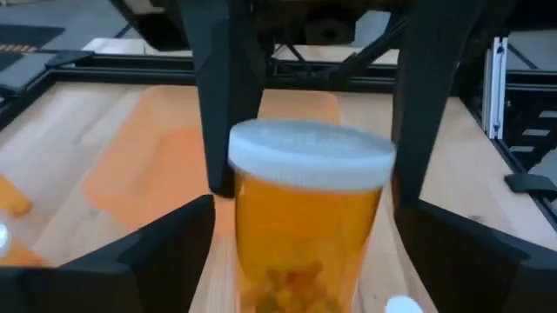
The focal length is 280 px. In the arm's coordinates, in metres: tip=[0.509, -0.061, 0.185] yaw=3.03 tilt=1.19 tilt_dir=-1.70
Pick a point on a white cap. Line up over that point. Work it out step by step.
White cap: pixel (305, 153)
Spot straight below the gripper: (307, 208)
Error right in the image ≈ -0.006 m
Error up in the image ≈ -0.023 m (measured in the arm's xy plane; from this camera angle, the point appears above the landing spot)
Image right, in the arm's axes = (cos(yaw), sin(yaw)) = (cos(3.03), sin(3.03)) = (-0.994, 0.111)
Image up, in the arm's axes = (-sin(yaw), cos(yaw)) = (-0.111, -0.994)
Move = error right × image right + error up × image up = -0.006 × (-0.994, 0.111) + (-0.023) × (-0.111, -0.994) = (0.009, 0.022) m
New position = tip + move = (0.509, -0.061) + (0.009, 0.022) = (0.518, -0.039) m
Length of the move = √(0.009² + 0.022²) = 0.024 m
Lined up before moving (within 0.02 m)? 0.024 ≥ 0.02, so no
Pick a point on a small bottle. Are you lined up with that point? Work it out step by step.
Small bottle: pixel (18, 256)
Spot straight below the gripper: (307, 208)
Error right in the image ≈ -0.227 m
Error up in the image ≈ 0.051 m (measured in the arm's xy plane; from this camera angle, the point appears below the landing spot)
Image right, in the arm's axes = (cos(yaw), sin(yaw)) = (cos(3.03), sin(3.03)) = (-0.994, 0.111)
Image up, in the arm's axes = (-sin(yaw), cos(yaw)) = (-0.111, -0.994)
Move = error right × image right + error up × image up = -0.227 × (-0.994, 0.111) + 0.051 × (-0.111, -0.994) = (0.220, -0.076) m
New position = tip + move = (0.509, -0.061) + (0.220, -0.076) = (0.729, -0.137) m
Length of the move = √(0.220² + (-0.076)²) = 0.233 m
Lined up (within 0.02 m)? 0.233 ≥ 0.02, so no
